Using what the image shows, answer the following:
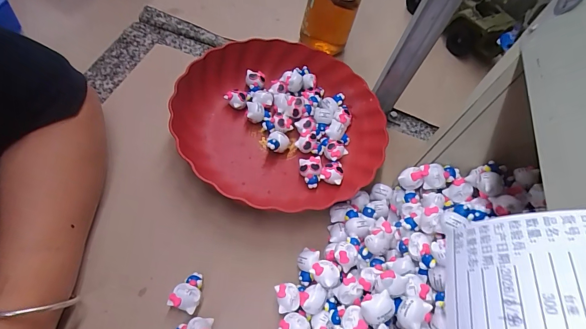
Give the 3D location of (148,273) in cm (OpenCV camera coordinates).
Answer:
(-13.5, 10.2, 31.9)

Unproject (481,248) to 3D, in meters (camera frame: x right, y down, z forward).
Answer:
(0.070, 0.031, 0.126)

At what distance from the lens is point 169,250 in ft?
1.088

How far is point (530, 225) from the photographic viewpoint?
120mm

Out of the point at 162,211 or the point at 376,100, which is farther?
the point at 376,100

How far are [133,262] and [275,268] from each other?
13.5cm

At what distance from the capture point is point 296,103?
0.420 meters

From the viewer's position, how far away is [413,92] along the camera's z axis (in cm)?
72.4

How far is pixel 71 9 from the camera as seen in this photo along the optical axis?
138.8 cm

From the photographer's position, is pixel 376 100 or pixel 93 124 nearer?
pixel 93 124

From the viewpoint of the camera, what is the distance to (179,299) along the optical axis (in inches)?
11.70

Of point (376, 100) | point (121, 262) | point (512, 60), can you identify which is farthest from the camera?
point (376, 100)

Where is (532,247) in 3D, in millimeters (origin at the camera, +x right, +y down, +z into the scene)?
(81, 28, 116)

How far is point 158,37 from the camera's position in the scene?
0.474m

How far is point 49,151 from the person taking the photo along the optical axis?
290 millimetres

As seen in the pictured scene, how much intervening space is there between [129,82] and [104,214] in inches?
7.18

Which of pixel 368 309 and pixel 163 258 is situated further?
pixel 163 258

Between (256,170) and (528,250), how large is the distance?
30.8 cm

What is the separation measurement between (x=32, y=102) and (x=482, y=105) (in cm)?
39.9

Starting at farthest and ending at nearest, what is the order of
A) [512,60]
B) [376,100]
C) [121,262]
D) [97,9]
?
1. [97,9]
2. [376,100]
3. [121,262]
4. [512,60]

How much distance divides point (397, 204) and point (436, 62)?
396mm

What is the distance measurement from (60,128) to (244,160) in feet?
0.591

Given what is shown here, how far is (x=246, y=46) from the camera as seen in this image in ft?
1.437
